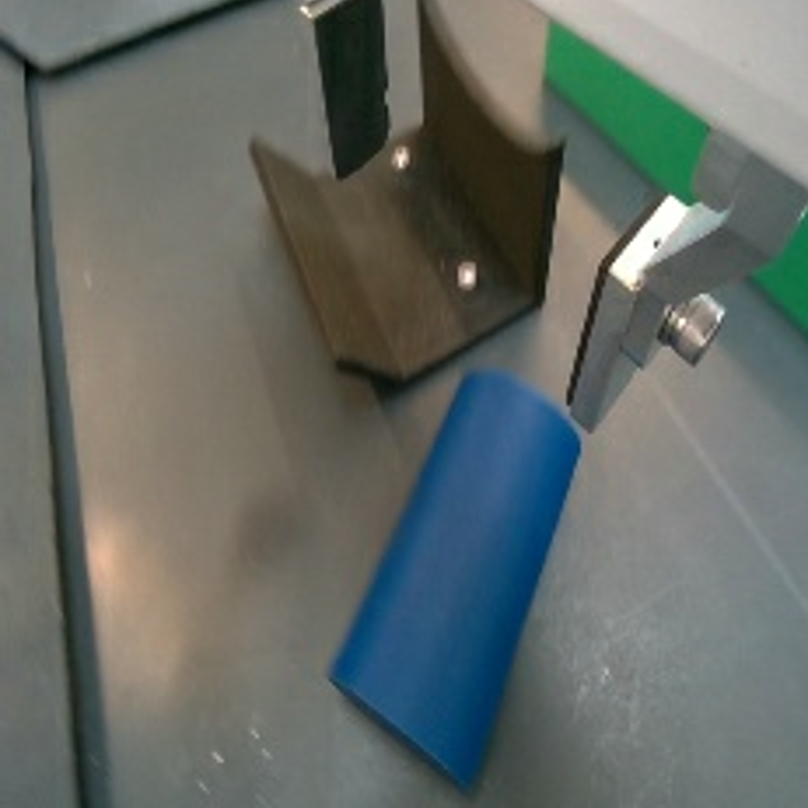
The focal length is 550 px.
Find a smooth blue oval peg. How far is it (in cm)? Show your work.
Pixel: (431, 648)
Edge pixels: (393, 540), (531, 601)
Size in the image = √((531 - 393)² + (601 - 540)²) = 151 px
True size ≈ 4.9 cm
Distance from the camera = focal length × true size / size in the image = 550 × 4.9 / 151 = 17.8 cm
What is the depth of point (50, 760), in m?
0.18
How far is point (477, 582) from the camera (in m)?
0.18
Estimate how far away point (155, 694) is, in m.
0.20
